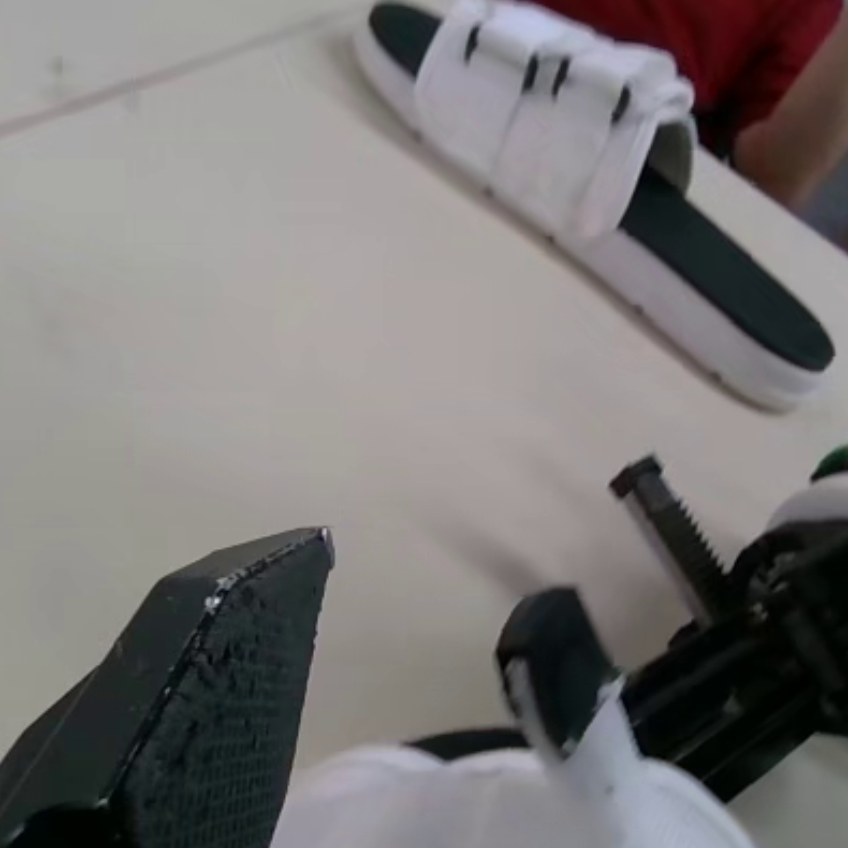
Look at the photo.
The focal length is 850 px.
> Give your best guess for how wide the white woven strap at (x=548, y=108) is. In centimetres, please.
approximately 8.1 centimetres
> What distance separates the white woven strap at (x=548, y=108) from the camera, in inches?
approximately 13.4 inches
